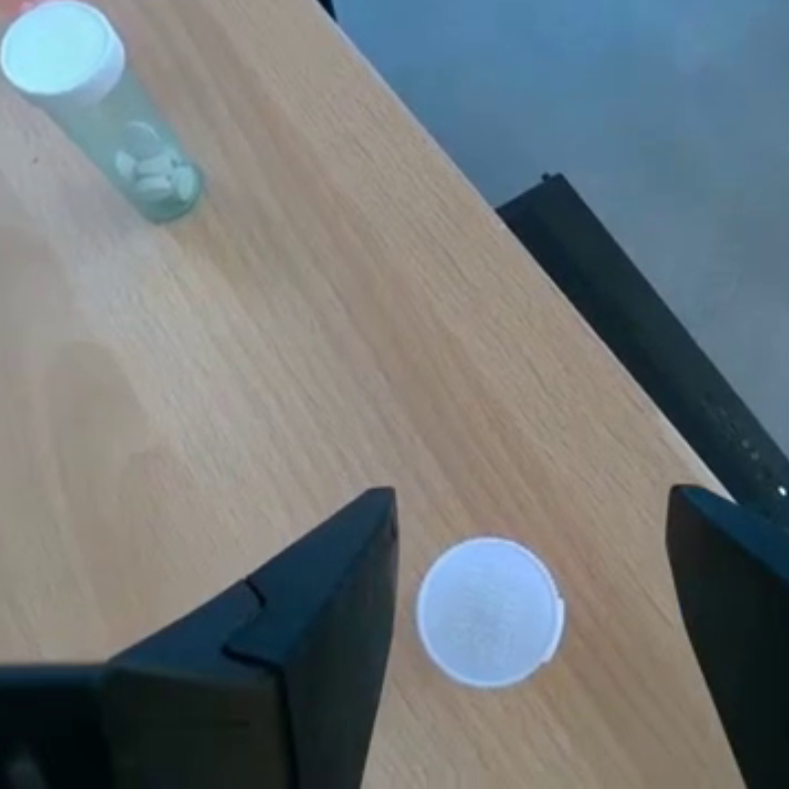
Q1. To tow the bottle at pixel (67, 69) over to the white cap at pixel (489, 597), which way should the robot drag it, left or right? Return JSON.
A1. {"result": "right"}

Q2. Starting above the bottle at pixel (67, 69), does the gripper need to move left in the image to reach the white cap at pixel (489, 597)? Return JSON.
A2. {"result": "no"}

